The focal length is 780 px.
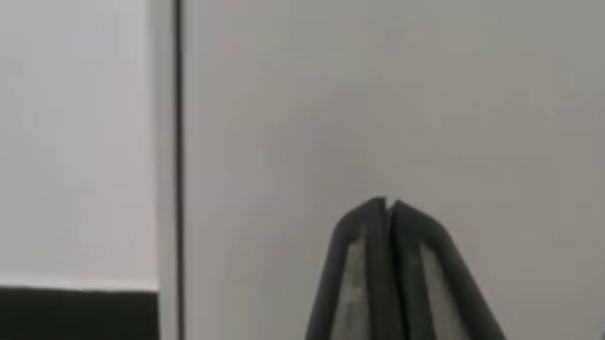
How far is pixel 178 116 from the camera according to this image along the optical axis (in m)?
0.313

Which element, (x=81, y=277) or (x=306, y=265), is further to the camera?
(x=81, y=277)

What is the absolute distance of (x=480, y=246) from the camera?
370mm

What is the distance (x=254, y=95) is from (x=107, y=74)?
0.334m

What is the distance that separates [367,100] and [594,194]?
124 millimetres

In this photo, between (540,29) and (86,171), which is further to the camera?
(86,171)

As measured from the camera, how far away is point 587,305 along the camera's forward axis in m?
0.401

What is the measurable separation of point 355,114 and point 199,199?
0.077 m

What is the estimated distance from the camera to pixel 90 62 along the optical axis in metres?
0.607

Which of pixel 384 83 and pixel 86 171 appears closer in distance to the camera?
pixel 384 83

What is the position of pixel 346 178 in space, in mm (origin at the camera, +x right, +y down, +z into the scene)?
(19, 4, 339)

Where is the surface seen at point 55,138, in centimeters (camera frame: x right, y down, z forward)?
(-20.1, -2.4, 64.4)

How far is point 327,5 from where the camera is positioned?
0.960ft

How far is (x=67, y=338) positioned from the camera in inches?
29.55

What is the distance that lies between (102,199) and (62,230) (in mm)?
53

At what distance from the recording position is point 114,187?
67.3 centimetres

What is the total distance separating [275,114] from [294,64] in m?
0.023

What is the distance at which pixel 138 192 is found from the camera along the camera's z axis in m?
0.678

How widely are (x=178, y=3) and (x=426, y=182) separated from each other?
0.432ft

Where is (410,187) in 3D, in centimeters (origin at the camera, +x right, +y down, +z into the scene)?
(4.8, 0.8, 34.5)

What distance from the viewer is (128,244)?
708 millimetres
